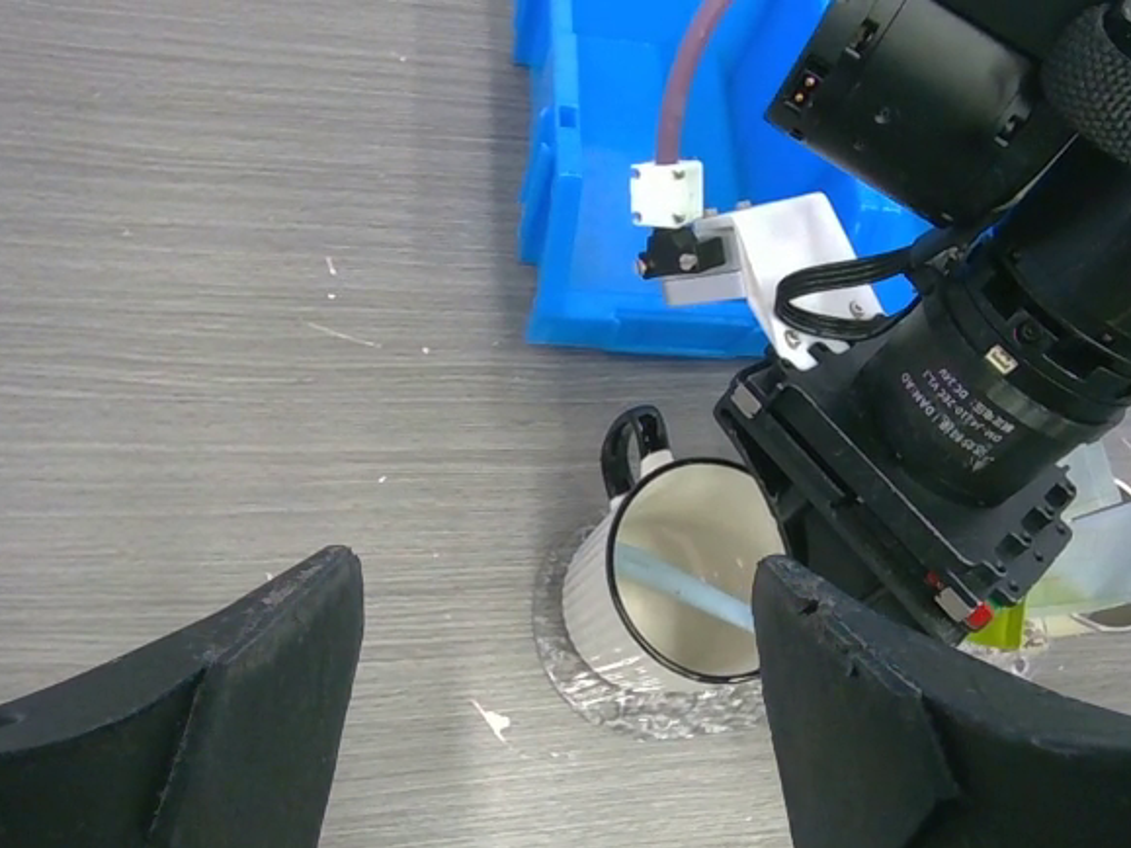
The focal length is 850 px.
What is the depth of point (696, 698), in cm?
41.0
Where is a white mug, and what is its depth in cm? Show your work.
Position in the image: (657, 585)
Endpoints: (647, 689), (698, 459)
Size in pixels = √((698 - 647)² + (689 - 459)²) = 236 px
Physical size ≈ 9.4 cm
Distance = focal length · physical size / size in pixels = 850 · 9.4 / 236 = 33.9 cm
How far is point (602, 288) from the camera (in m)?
0.47
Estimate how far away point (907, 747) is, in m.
0.08
